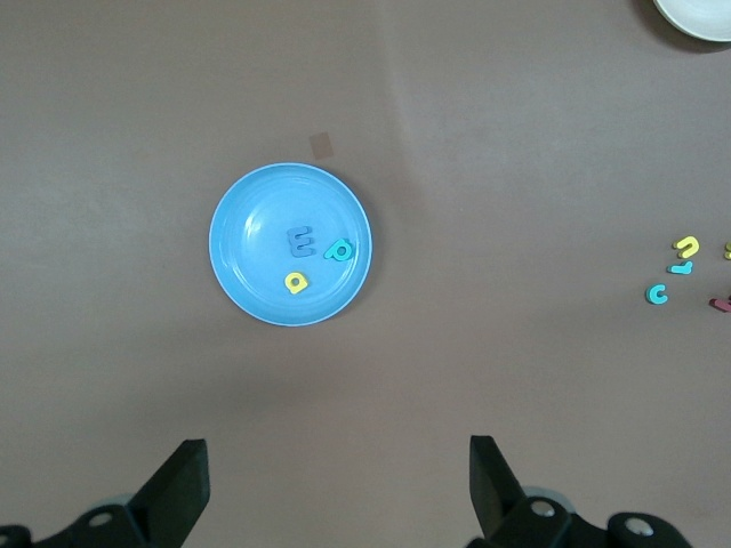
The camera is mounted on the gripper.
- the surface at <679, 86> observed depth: 53.0 centimetres.
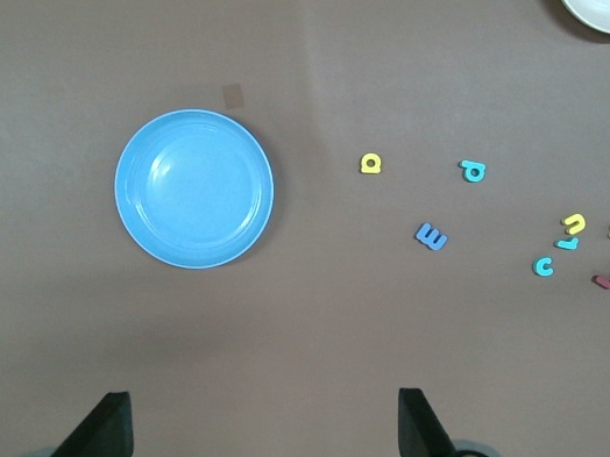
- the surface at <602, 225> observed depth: 60.2 centimetres.
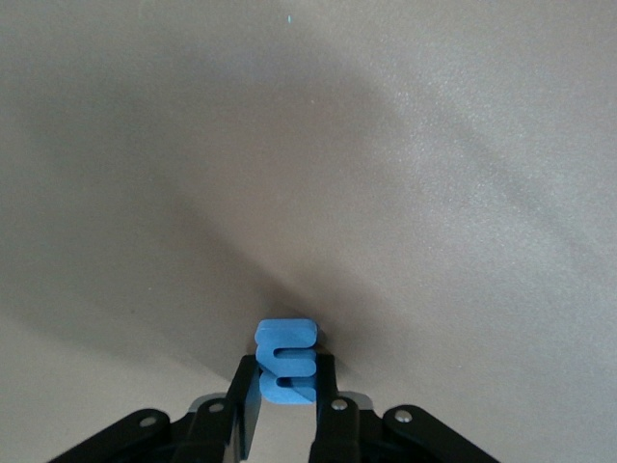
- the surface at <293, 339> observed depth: 14.5 centimetres.
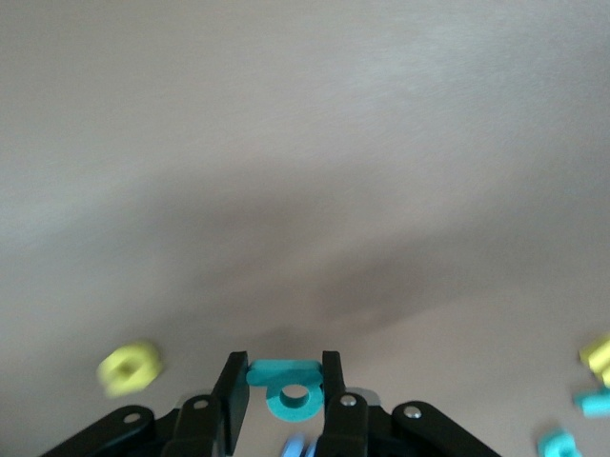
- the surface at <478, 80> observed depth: 18.6 centimetres.
